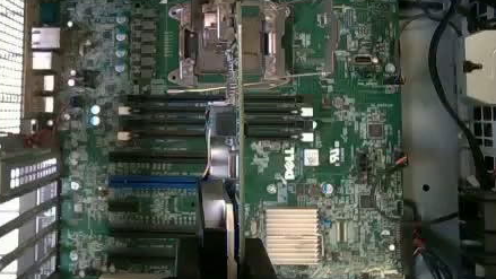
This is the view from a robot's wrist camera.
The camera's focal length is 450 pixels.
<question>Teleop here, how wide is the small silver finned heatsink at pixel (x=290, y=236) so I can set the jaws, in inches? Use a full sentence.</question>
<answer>The breadth of the small silver finned heatsink at pixel (x=290, y=236) is about 1.7 inches.</answer>
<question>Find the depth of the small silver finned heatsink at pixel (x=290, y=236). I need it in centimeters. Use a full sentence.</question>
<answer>The z-distance from the camera to the small silver finned heatsink at pixel (x=290, y=236) is 35.6 centimeters.</answer>
